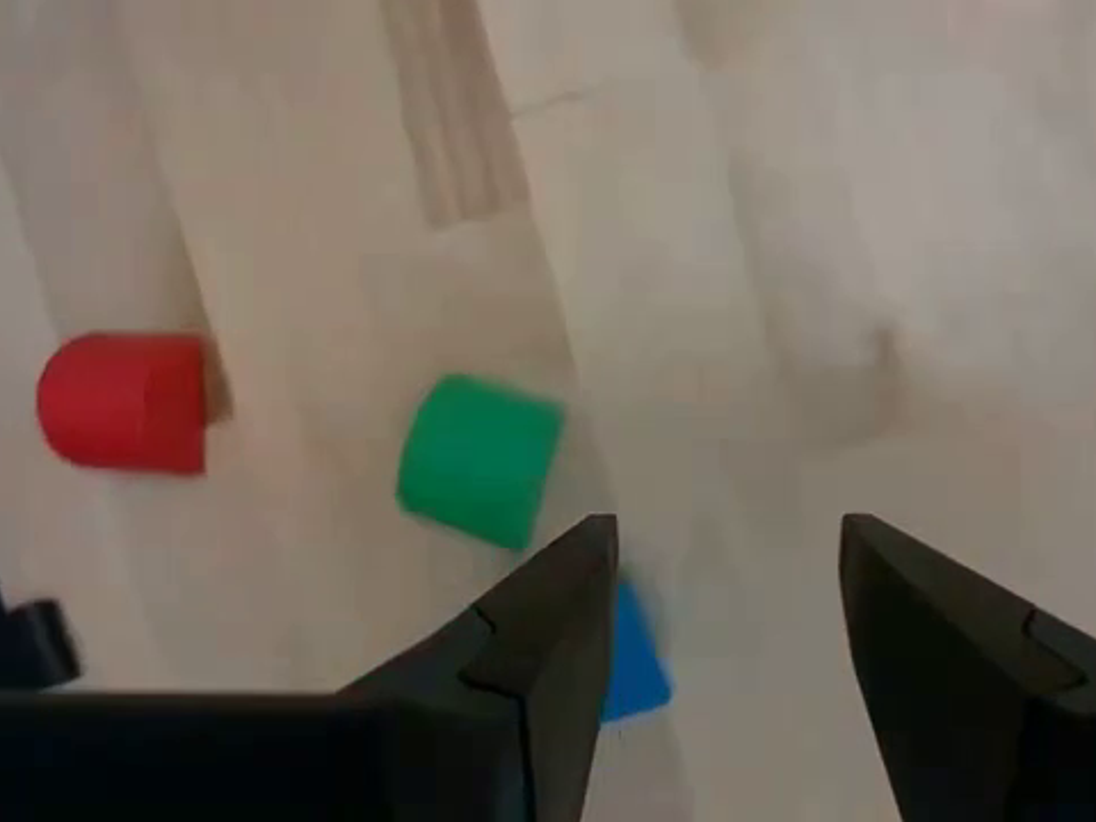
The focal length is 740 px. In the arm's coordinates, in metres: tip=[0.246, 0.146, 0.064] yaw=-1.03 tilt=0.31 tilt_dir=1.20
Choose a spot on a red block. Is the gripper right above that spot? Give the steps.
Red block: pixel (119, 387)
Spot straight below the gripper: (759, 461)
Error right in the image ≈ -0.152 m
Error up in the image ≈ 0.017 m
Image right, in the arm's axes = (cos(yaw), sin(yaw)) = (cos(-1.03), sin(-1.03)) = (0.515, -0.857)
Image up, in the arm's axes = (-sin(yaw), cos(yaw)) = (0.857, 0.515)
Move = error right × image right + error up × image up = -0.152 × (0.515, -0.857) + 0.017 × (0.857, 0.515) = (-0.064, 0.139) m
New position = tip + move = (0.246, 0.146) + (-0.064, 0.139) = (0.182, 0.285) m
Distance to move = √((-0.064)² + 0.139²) = 0.153 m
Lined up (within 0.02 m)? 0.153 ≥ 0.02, so no
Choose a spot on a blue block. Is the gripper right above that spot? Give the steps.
Blue block: pixel (638, 695)
Spot straight below the gripper: (759, 461)
Error right in the image ≈ -0.024 m
Error up in the image ≈ -0.050 m
Image right, in the arm's axes = (cos(yaw), sin(yaw)) = (cos(-1.03), sin(-1.03)) = (0.515, -0.857)
Image up, in the arm's axes = (-sin(yaw), cos(yaw)) = (0.857, 0.515)
Move = error right × image right + error up × image up = -0.024 × (0.515, -0.857) + (-0.050) × (0.857, 0.515) = (-0.055, -0.005) m
New position = tip + move = (0.246, 0.146) + (-0.055, -0.005) = (0.191, 0.141) m
Distance to move = √((-0.055)² + (-0.005)²) = 0.055 m
Lined up (within 0.02 m)? 0.055 ≥ 0.02, so no
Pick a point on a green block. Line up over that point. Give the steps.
Green block: pixel (485, 430)
Spot straight below the gripper: (759, 461)
Error right in the image ≈ -0.060 m
Error up in the image ≈ 0.008 m
Image right, in the arm's axes = (cos(yaw), sin(yaw)) = (cos(-1.03), sin(-1.03)) = (0.515, -0.857)
Image up, in the arm's axes = (-sin(yaw), cos(yaw)) = (0.857, 0.515)
Move = error right × image right + error up × image up = -0.060 × (0.515, -0.857) + 0.008 × (0.857, 0.515) = (-0.024, 0.056) m
New position = tip + move = (0.246, 0.146) + (-0.024, 0.056) = (0.222, 0.202) m
Distance to move = √((-0.024)² + 0.056²) = 0.061 m
Lined up already (within 0.02 m)? 0.061 ≥ 0.02, so no
